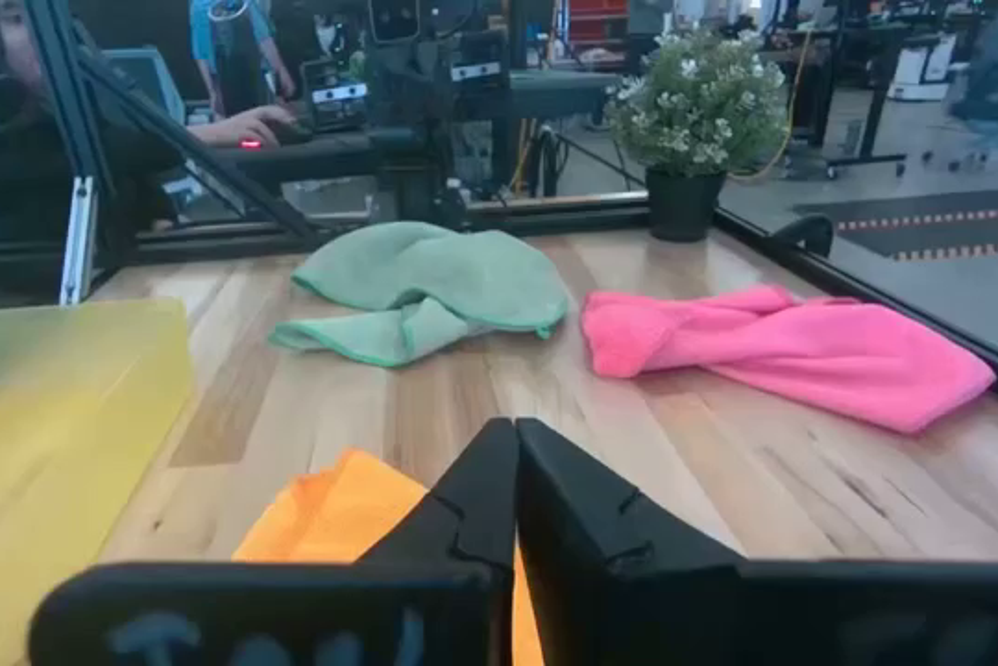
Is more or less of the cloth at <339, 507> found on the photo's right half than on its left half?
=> Less
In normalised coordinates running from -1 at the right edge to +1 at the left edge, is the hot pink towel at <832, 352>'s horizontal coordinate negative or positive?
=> Negative
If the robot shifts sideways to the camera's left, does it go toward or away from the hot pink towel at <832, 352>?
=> Away from
